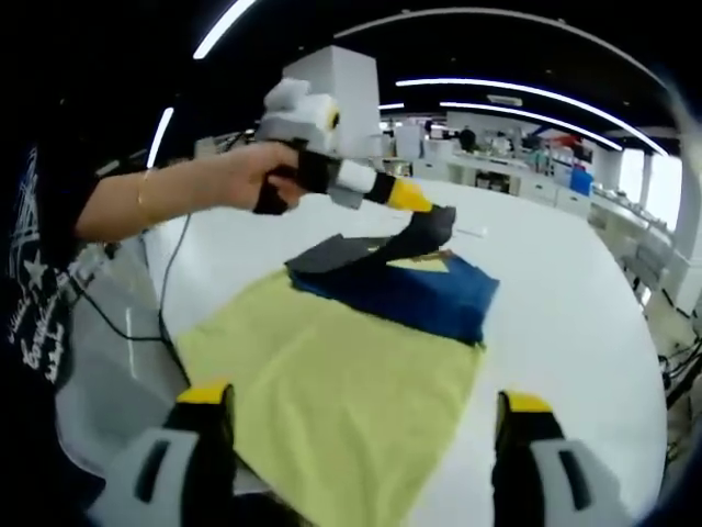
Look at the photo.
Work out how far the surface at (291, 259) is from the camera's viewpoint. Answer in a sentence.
The estimated depth of the surface at (291, 259) from the camera is 41.9 cm.
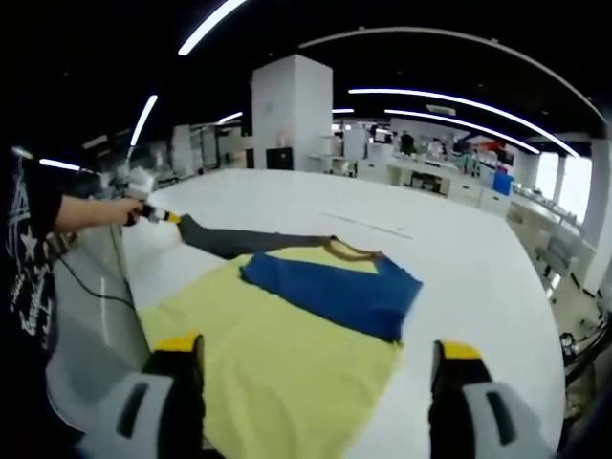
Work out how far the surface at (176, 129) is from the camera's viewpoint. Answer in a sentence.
The estimated depth of the surface at (176, 129) from the camera is 379.4 cm.
